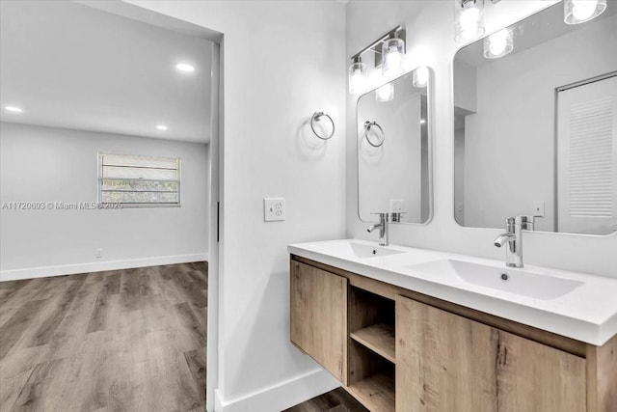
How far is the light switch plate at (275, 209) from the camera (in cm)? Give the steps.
Endpoints: (273, 197), (273, 221)
Actual span ≈ 14.0 cm
Span in the image = 221 - 197 = 24 px
Focal length ≈ 290 px
Distance = focal length · actual span / span in the image = 290 · 14.0 / 24 = 169.2 cm
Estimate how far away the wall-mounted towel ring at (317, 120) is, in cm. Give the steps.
Endpoints: (322, 111), (322, 140)
Actual span ≈ 18.1 cm
Span in the image = 140 - 111 = 29 px
Distance = focal length · actual span / span in the image = 290 · 18.1 / 29 = 181.0 cm
